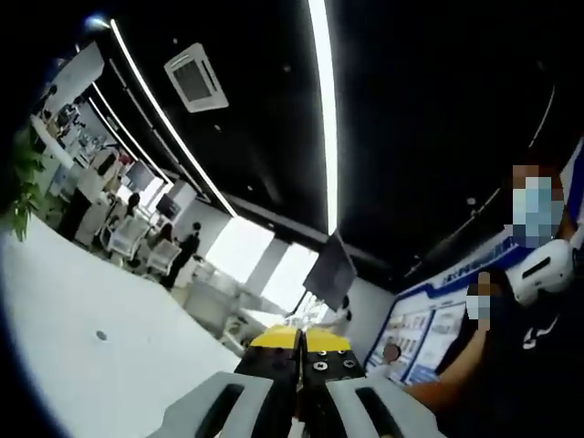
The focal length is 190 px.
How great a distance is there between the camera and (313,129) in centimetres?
187.5

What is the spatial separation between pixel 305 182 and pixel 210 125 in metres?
1.812

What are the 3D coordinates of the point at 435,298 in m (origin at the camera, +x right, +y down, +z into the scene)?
(1.858, 0.865, 2.098)

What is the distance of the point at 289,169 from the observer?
2683 millimetres

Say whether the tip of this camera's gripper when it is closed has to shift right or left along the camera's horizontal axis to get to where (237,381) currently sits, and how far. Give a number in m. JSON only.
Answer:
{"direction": "left", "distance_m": 0.020}

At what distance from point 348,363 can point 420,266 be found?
12.264ft

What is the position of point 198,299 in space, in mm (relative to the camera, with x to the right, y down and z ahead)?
(-846, 521, 1365)

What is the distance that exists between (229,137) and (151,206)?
4110 mm

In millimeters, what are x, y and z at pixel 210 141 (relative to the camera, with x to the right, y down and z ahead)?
(-1626, -1684, 2870)

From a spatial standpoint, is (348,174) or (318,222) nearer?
(348,174)

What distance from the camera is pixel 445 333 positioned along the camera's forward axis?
1.414 m

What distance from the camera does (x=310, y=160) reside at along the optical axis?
2342mm

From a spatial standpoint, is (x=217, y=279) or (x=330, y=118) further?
(x=217, y=279)

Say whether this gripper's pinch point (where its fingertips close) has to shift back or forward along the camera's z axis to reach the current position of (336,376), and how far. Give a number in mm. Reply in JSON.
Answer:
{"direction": "back", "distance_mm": 63}

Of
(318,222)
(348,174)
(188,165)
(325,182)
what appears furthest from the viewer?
(188,165)

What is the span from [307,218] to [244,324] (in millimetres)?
2413

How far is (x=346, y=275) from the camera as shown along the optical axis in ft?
4.284

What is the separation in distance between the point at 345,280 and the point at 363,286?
3230mm

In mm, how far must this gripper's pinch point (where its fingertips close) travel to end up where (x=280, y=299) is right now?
4546

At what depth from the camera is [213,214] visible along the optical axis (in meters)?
5.644

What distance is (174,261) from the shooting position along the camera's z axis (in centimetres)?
287.7

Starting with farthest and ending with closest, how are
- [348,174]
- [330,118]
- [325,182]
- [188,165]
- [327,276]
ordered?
[188,165], [325,182], [348,174], [330,118], [327,276]

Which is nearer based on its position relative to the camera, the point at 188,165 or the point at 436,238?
the point at 436,238

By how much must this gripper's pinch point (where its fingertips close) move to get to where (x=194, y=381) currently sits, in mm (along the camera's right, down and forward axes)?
(-337, 414, 287)

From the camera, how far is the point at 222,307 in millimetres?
1490

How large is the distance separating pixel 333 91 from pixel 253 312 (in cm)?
256.5

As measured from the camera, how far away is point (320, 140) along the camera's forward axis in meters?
1.987
